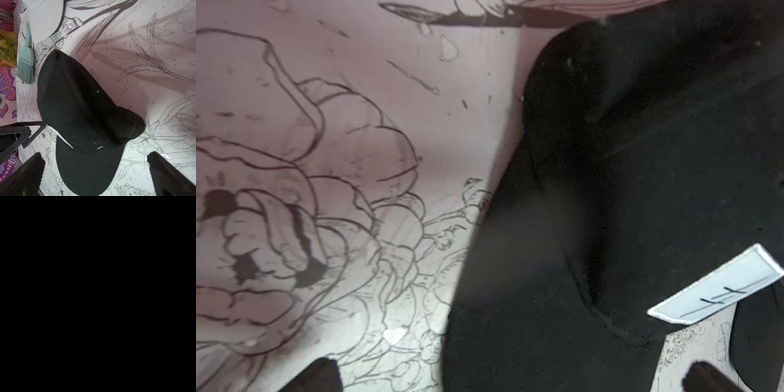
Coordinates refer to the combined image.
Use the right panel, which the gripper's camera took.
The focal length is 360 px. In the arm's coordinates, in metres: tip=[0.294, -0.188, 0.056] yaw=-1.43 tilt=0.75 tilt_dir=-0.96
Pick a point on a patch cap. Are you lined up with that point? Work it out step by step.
Patch cap: pixel (656, 176)
Spot straight below the gripper: (433, 309)
Offset right in the picture ≈ 0.067 m
Offset up in the picture ≈ 0.045 m
Picture right, in the arm's axes = (cos(yaw), sin(yaw)) = (cos(-1.43), sin(-1.43)) = (0.140, -0.990)
Picture up, in the arm's axes = (-sin(yaw), cos(yaw)) = (0.990, 0.140)
Move = offset right × picture right + offset up × picture up = 0.067 × (0.140, -0.990) + 0.045 × (0.990, 0.140) = (0.054, -0.060) m
Goal = tip + move = (0.294, -0.188) + (0.054, -0.060) = (0.348, -0.248) m
Distance to move = √(0.054² + (-0.060)²) = 0.081 m
Lined up (within 0.02 m)? 0.081 ≥ 0.02, so no
